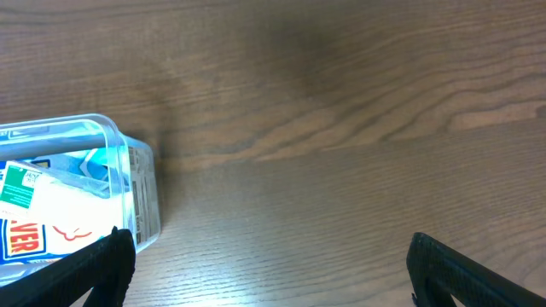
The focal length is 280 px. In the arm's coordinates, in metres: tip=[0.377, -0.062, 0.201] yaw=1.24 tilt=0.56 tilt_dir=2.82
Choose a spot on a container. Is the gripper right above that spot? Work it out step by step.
Container: pixel (78, 145)
Spot straight below the gripper: (272, 209)
Error right in the picture ≈ -0.192 m
Error up in the picture ≈ 0.064 m
Picture right, in the arm's axes = (cos(yaw), sin(yaw)) = (cos(1.24), sin(1.24)) = (0.325, 0.946)
Picture up, in the arm's axes = (-sin(yaw), cos(yaw)) = (-0.946, 0.325)
Move = error right * picture right + error up * picture up = -0.192 * (0.325, 0.946) + 0.064 * (-0.946, 0.325) = (-0.123, -0.161) m
New position = tip + move = (0.377, -0.062) + (-0.123, -0.161) = (0.254, -0.223) m
Distance to move = sqrt((-0.123)^2 + (-0.161)^2) = 0.203 m
Lined up (within 0.02 m)? 0.203 >= 0.02, so no
